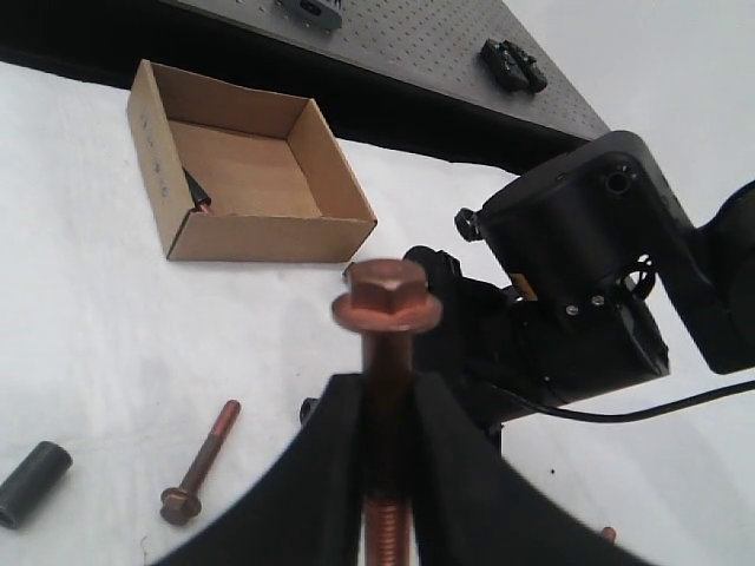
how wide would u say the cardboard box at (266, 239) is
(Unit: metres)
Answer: Probably around 0.158 m.
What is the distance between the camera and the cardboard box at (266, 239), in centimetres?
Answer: It's 40.9 cm away.
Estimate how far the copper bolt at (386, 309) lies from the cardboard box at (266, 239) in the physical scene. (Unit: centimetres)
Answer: Approximately 32.0 cm.
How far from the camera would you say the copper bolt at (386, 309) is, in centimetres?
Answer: 10.0 cm from the camera.
